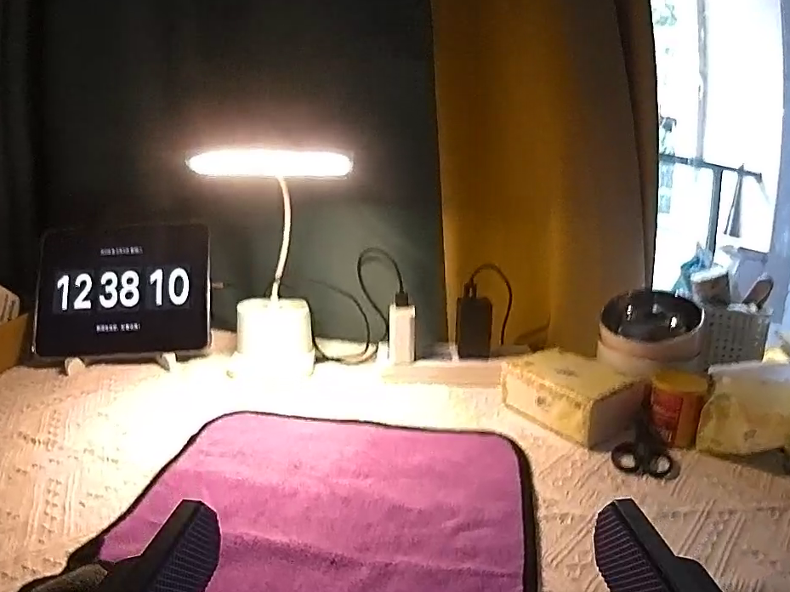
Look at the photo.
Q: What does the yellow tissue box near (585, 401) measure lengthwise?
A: 14.1 centimeters
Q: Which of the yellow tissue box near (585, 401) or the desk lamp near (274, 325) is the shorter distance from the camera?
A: The yellow tissue box
